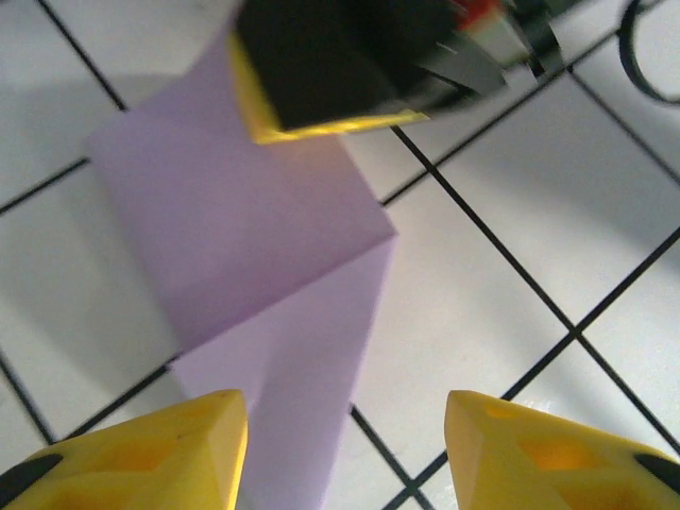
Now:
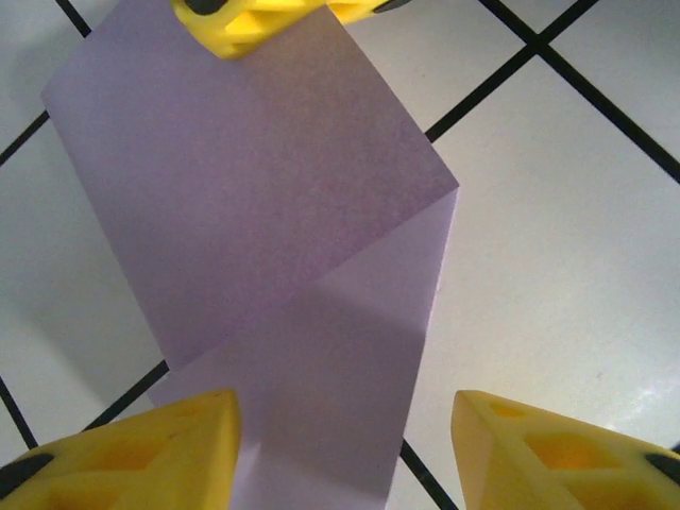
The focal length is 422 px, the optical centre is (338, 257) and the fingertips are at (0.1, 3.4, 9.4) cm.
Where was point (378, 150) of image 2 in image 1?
[352, 210]
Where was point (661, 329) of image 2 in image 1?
[509, 337]
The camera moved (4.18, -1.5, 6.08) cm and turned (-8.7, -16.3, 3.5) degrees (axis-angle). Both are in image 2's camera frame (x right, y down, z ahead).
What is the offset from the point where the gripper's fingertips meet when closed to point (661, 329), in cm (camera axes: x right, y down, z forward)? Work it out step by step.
In image 1: (509, 337)
Lens distortion: small
Corrected for the turn = (509, 337) rotated by (8.7, 16.3, -3.5) degrees = (671, 264)
Disparity in y = 264 - 329 = -65 px
Pixels from centre = 264 - 257 = 7 px
Depth = (focal length * move down - pixels from centre * move ahead) / disparity = (422 * (-1.5) - 7 * 6.08) / (-65) = (-633 - 42.56) / (-65) = -675.56 / (-65) = 10.4 cm
Right of the camera = (x - centre x) * depth / focal length = (661 - 338) * 10.4 / 422 = 8.0 cm
Down from the camera = (y - centre y) * depth / focal length = (329 - 257) * 10.4 / 422 = 1.8 cm
Offset = (right, down, depth) - fingertips = (8.0, 1.8, 10.4) - (0.1, 3.4, 9.4) = (7.9, -1.6, 1.0) cm
Between the fingers? no
